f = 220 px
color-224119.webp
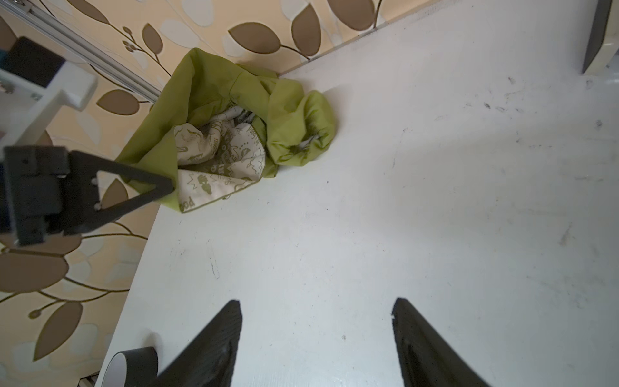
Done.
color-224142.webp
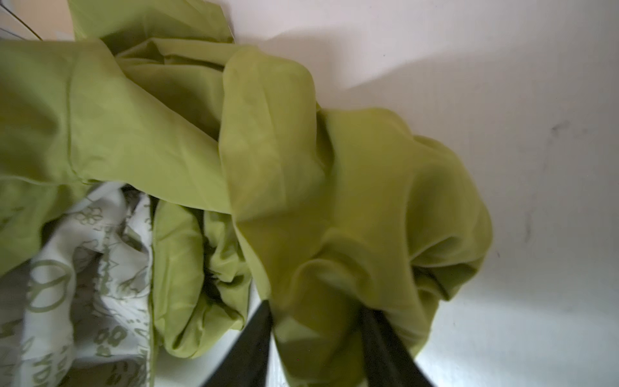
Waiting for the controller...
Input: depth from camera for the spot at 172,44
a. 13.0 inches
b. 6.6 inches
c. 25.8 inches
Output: b
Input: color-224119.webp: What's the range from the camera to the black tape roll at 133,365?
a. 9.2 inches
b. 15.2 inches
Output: b
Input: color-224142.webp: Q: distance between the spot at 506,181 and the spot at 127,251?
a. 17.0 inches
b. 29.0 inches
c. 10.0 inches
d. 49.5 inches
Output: c
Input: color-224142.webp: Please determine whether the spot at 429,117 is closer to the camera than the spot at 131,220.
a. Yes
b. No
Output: a
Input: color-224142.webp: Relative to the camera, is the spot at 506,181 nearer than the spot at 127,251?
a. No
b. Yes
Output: b
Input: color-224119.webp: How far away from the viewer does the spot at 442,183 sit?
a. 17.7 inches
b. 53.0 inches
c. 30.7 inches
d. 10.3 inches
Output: d
